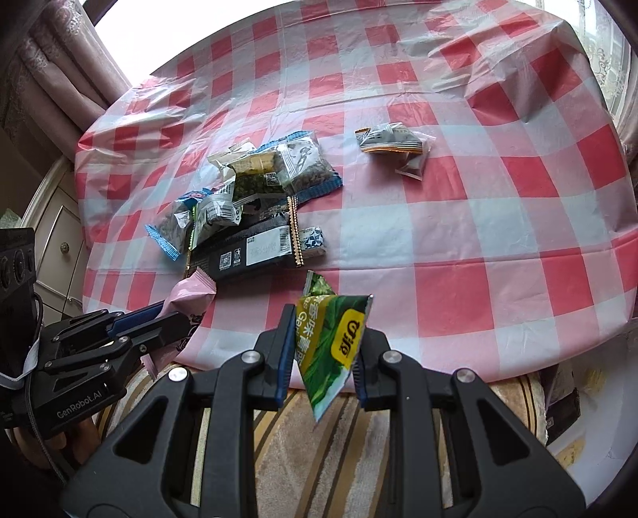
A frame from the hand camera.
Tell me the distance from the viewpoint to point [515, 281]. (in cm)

Somewhere near 14.1 centimetres.

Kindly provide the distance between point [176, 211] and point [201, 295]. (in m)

0.148 metres

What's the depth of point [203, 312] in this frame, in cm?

Roughly 15.0 centimetres.

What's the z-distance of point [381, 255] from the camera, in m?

Its depth is about 0.184 metres.

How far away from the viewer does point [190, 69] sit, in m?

Close to 0.416 metres.

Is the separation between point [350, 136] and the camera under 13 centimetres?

no

